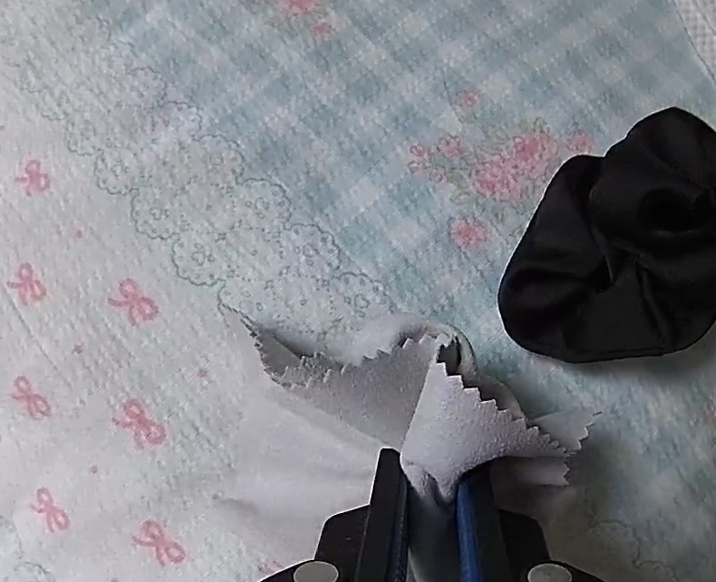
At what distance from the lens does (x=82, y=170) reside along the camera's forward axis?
156 mm

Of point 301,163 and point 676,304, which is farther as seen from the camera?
point 301,163

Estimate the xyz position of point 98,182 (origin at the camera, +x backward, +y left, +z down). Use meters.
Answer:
(-0.154, 0.078, -0.033)

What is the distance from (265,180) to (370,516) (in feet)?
0.32

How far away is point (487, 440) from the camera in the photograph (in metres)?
0.09

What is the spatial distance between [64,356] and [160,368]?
0.03 m

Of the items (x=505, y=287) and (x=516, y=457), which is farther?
(x=505, y=287)

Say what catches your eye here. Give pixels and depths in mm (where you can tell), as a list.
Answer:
- small grey cloth [432,407]
- black scrunchie [629,245]: 116 mm
- checked tablecloth [248,39]: 160 mm

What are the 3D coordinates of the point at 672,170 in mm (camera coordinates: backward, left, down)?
(-110, -69, -28)

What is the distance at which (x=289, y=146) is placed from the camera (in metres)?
0.15

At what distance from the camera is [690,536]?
119 millimetres

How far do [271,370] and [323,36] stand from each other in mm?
101

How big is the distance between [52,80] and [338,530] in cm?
17.1

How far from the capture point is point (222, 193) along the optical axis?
150mm

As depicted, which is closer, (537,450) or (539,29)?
(537,450)

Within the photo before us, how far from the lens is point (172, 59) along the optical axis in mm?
161

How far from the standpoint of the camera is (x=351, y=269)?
143 millimetres

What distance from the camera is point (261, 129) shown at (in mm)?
153
